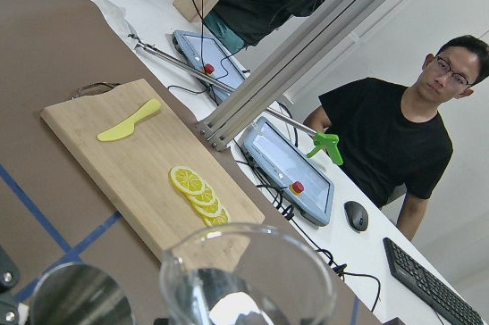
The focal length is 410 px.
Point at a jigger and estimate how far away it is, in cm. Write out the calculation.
Position in the image: (82, 299)
Endpoints: (32, 296), (126, 296)
Size in the image = 126 - 32 = 94 px
Real size ≈ 4.4 cm
Distance = focal length * real size / size in the image = 410 * 4.4 / 94 = 19.2 cm
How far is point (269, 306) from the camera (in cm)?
30.2
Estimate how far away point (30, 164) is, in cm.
49.6
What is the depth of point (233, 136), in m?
0.751
